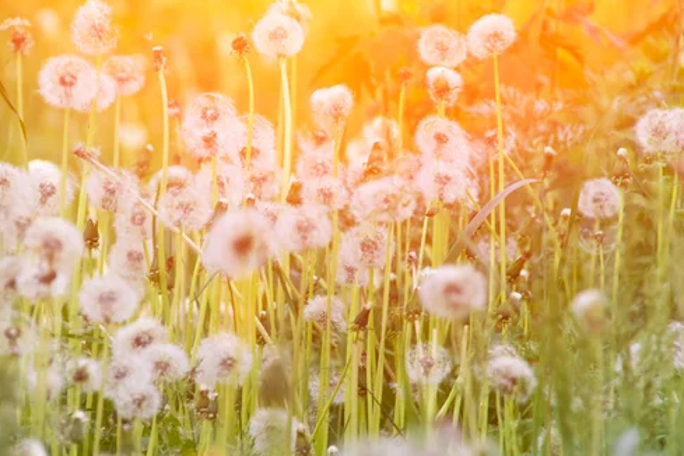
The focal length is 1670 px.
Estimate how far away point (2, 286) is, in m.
1.039
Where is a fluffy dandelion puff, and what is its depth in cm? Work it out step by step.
Pixel: (237, 244)
Opposite edges: (210, 272), (263, 216)
Size in pixels = √((263 − 210)² + (272 − 216)²) = 77 px
Actual size ≈ 4.9 cm
Depth = focal length × actual size / size in pixels = 1670 × 4.9 / 77 = 106.3 cm
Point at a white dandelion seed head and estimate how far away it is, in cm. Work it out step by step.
Pixel: (452, 291)
Opposite edges: (418, 291), (486, 291)
Size in pixels = 486 − 418 = 68 px
Actual size ≈ 4.2 cm
Depth = focal length × actual size / size in pixels = 1670 × 4.2 / 68 = 103.1 cm
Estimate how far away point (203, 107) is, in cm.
132.8
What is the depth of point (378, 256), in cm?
125.5
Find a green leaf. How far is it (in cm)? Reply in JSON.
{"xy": [6, 98], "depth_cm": 122.3}
